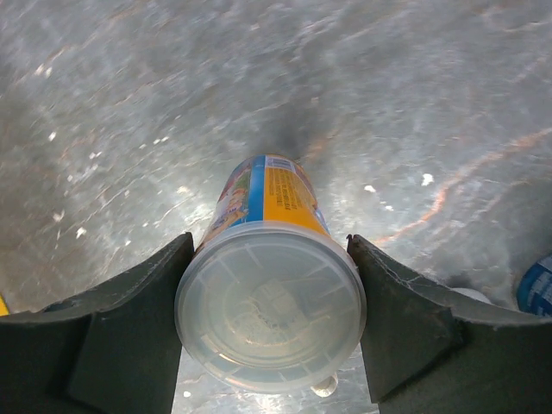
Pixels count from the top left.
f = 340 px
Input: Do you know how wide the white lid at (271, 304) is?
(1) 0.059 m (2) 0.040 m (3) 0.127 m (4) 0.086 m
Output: 1
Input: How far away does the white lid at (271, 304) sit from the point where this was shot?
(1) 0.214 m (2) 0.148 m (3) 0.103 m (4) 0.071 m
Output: 3
